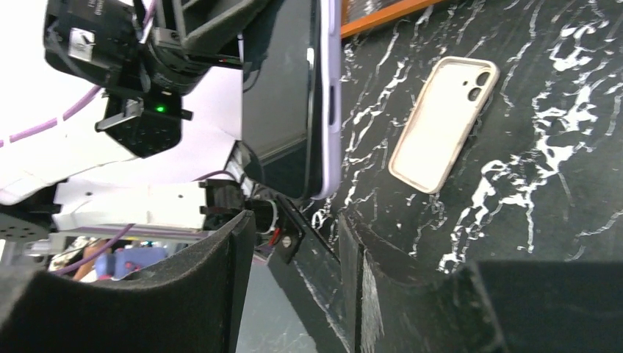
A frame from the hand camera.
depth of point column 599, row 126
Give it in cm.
Around 25.3 cm
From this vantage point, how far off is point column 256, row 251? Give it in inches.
Around 25.1 in
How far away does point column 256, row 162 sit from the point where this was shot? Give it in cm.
Around 20.2 cm
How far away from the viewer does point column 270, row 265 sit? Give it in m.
Around 0.592 m
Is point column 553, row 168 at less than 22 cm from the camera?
No
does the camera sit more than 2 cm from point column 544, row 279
Yes
